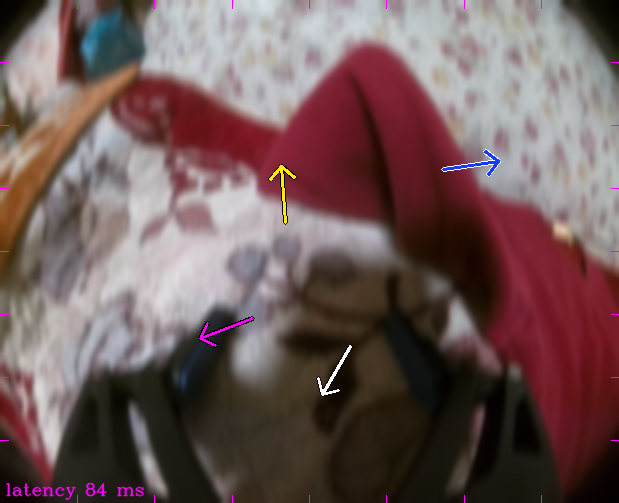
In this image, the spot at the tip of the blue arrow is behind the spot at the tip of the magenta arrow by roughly 12.2 centimeters.
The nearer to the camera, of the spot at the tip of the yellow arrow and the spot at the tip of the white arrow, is the spot at the tip of the white arrow.
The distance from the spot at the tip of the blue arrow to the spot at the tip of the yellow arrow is 26.5 centimeters.
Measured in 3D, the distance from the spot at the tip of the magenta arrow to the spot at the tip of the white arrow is 5.5 centimeters.
